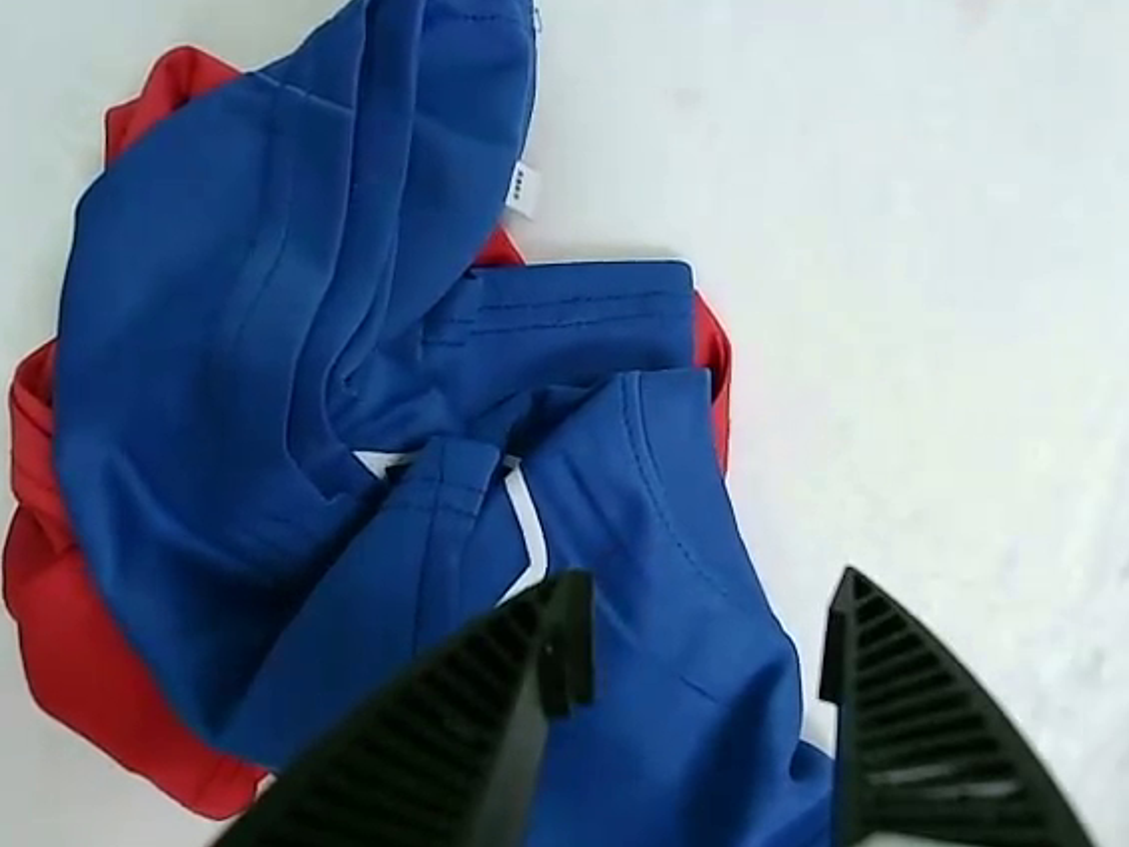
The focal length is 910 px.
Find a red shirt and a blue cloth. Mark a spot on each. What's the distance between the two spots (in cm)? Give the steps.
Red shirt: at (76, 614), depth ~ 21.3 cm
Blue cloth: at (298, 392), depth ~ 18.8 cm
Offset in the image plane ~ 7.8 cm
Depth offset = 21.3 - 18.8 = 2.5 cm
Distance = sqrt(offset in the image plane**2 + depth offset**2) = sqrt(7.8**2 + 2.5**2) = 8.2 cm
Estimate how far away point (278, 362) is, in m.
0.189
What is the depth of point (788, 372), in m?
0.242
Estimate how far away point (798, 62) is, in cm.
24.0
